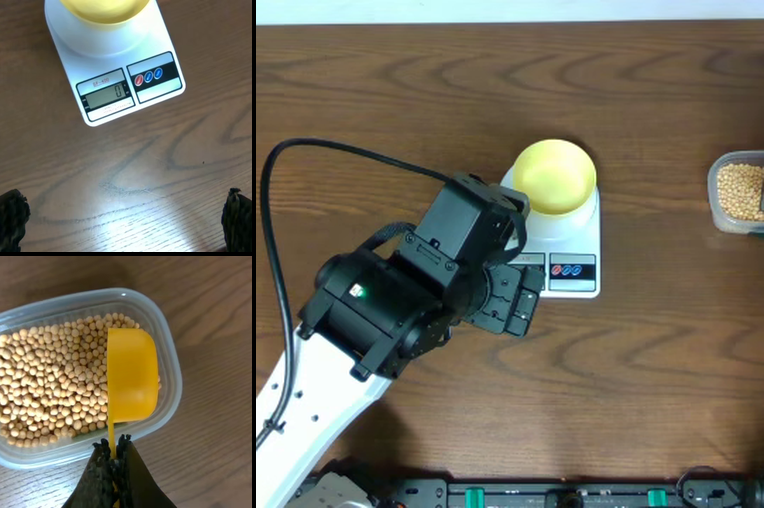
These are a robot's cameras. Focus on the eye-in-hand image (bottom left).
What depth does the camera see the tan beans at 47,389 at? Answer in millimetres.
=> About 186 millimetres
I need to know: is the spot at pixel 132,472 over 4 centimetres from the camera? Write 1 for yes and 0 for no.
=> 1
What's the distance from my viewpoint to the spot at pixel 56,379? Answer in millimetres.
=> About 188 millimetres
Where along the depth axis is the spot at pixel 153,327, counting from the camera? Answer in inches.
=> About 7.3 inches
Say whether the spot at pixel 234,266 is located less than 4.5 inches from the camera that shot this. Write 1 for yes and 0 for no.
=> 0
